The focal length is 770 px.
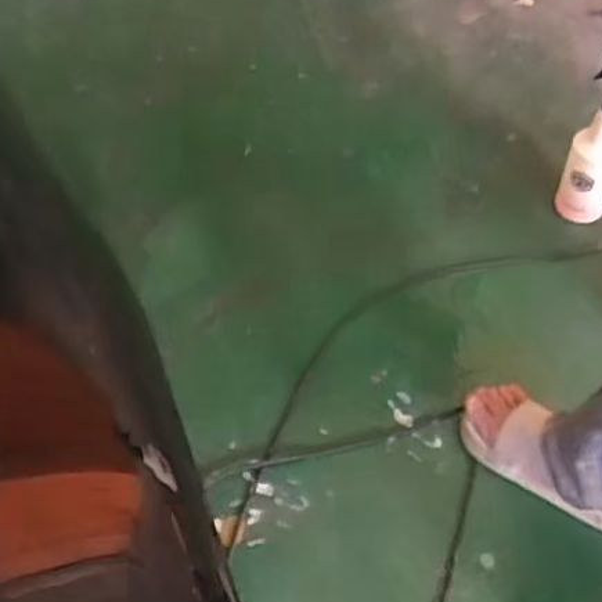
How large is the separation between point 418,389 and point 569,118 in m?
0.707

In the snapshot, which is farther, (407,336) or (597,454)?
(407,336)

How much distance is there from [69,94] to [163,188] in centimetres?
33.6

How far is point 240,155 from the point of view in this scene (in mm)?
1505

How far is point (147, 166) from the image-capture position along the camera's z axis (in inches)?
57.40

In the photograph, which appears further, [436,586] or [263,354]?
[263,354]

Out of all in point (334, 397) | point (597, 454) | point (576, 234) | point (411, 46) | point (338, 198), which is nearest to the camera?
point (597, 454)

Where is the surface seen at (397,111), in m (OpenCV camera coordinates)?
(0.195, -0.386, 1.577)

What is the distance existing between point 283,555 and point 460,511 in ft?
0.831

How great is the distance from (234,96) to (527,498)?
38.14 inches

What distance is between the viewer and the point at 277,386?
1243 millimetres

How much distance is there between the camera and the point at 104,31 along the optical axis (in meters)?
1.676

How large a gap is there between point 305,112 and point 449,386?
2.154ft

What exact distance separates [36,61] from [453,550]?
124.7 centimetres

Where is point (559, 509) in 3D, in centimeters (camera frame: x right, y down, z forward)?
(35.3, 28.6, 108.4)

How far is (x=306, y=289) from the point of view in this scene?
136.2 centimetres

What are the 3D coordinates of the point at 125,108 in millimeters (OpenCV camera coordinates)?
(-364, -398, 1573)

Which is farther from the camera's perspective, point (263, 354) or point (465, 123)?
point (465, 123)

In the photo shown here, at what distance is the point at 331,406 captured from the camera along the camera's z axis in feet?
3.903

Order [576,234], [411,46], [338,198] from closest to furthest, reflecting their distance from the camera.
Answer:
1. [576,234]
2. [338,198]
3. [411,46]

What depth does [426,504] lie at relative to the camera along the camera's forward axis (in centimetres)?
111.1

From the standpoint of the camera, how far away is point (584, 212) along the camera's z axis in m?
1.358

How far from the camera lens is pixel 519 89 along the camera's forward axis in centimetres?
160.9
